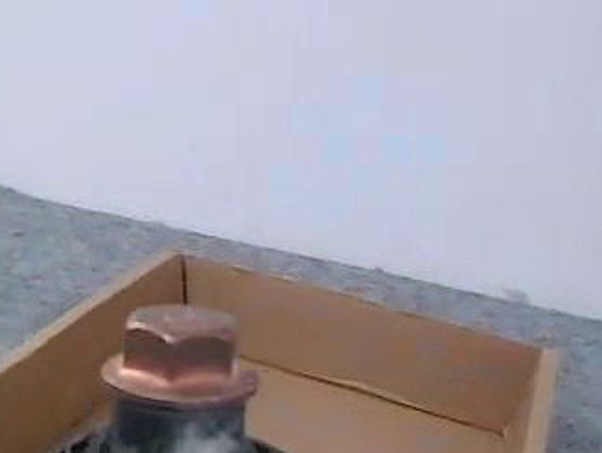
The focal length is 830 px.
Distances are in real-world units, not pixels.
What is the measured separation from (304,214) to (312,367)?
0.13 meters

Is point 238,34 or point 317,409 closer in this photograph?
point 317,409

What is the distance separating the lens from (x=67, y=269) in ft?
1.28

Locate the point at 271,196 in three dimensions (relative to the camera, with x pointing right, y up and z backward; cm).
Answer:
(-1.5, 1.6, -43.2)

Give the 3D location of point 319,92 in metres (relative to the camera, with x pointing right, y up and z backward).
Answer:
(0.009, 0.064, -0.407)

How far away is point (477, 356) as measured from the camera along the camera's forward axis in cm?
29.7

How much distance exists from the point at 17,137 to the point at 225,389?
15.33 inches

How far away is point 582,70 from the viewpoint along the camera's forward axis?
374mm

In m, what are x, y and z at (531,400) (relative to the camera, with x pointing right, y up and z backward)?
(0.072, -0.055, -0.266)

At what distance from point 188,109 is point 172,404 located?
0.34 meters

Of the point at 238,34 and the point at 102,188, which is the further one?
the point at 102,188

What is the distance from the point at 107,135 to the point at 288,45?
4.45 inches

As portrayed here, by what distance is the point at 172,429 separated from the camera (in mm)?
106

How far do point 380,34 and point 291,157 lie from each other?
74 mm

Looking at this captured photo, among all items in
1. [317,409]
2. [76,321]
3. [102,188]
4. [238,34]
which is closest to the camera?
[76,321]

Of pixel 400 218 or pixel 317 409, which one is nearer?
pixel 317 409

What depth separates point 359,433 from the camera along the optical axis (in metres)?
0.29

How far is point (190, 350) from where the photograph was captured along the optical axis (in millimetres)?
109

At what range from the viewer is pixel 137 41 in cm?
42.3

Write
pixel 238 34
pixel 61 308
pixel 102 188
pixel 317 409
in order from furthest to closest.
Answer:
1. pixel 102 188
2. pixel 238 34
3. pixel 61 308
4. pixel 317 409

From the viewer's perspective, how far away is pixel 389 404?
1.028 feet

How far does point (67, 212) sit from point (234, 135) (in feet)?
0.35

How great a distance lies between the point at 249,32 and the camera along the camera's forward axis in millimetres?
406
